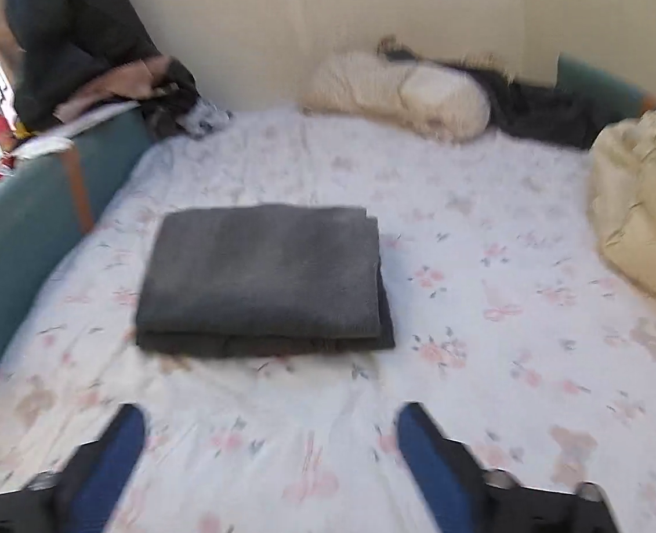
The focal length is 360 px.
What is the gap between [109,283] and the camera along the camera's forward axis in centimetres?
46.9

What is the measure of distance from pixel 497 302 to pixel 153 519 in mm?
432

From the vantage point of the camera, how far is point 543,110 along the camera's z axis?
2.550ft

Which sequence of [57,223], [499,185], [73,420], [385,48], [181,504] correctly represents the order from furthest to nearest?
[385,48], [499,185], [57,223], [73,420], [181,504]

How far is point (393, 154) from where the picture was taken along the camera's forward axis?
748 mm

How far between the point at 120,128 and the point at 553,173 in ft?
3.400

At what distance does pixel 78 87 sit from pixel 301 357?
87.0 centimetres

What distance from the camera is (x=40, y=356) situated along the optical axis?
0.352 meters

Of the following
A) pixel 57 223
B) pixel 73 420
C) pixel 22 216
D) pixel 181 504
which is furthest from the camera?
pixel 57 223

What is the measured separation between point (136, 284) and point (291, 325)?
0.273 metres

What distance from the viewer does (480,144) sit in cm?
78.2

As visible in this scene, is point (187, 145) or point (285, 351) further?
point (187, 145)

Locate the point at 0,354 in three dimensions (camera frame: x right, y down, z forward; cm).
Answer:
(-44.9, 10.9, 32.8)

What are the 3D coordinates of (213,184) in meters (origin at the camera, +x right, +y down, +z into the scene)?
(-0.240, -0.181, 0.726)

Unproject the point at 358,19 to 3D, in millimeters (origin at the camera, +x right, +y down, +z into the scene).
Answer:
(155, -931, 1109)

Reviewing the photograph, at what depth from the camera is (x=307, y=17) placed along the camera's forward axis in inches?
42.78

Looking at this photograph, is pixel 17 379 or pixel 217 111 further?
pixel 217 111

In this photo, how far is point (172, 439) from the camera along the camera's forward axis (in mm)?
297

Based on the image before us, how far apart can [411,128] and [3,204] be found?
900 millimetres

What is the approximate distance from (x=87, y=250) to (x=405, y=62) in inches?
39.18

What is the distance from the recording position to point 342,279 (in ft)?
1.209

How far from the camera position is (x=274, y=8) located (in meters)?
1.050

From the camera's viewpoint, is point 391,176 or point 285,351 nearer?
point 285,351
